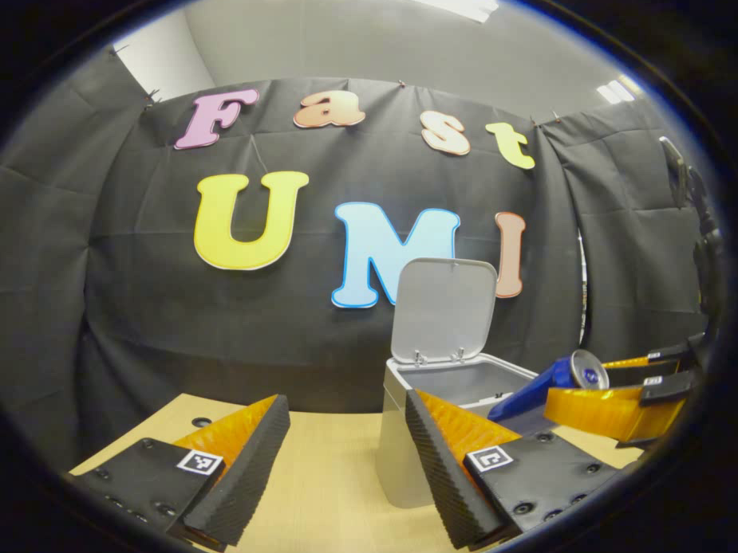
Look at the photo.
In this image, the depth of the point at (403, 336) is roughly 403 mm.
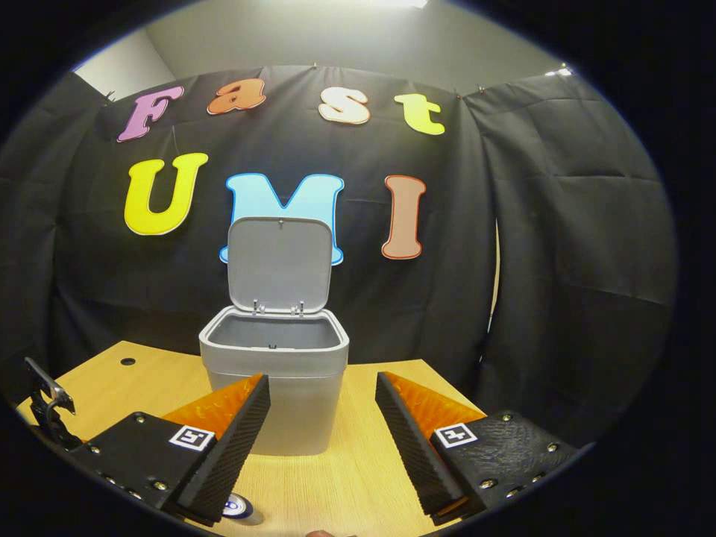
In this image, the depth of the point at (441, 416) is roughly 88 mm.
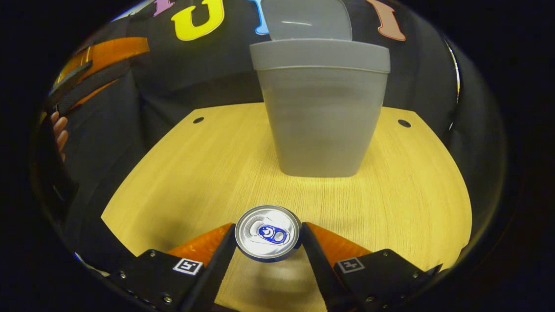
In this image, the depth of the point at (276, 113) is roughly 227 mm.
